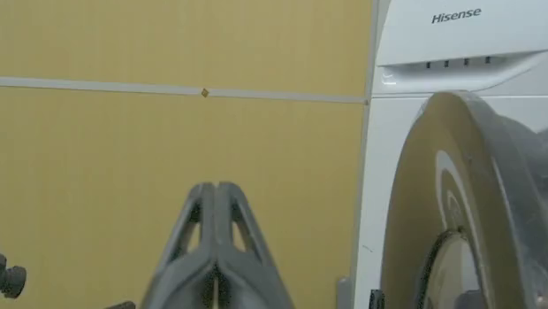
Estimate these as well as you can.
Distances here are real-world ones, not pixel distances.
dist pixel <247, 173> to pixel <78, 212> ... 42.4cm.
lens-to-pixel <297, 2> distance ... 113.2cm.
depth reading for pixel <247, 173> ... 111.6cm.
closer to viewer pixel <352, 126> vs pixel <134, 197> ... Pixel <134, 197>.
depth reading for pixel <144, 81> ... 95.0cm.
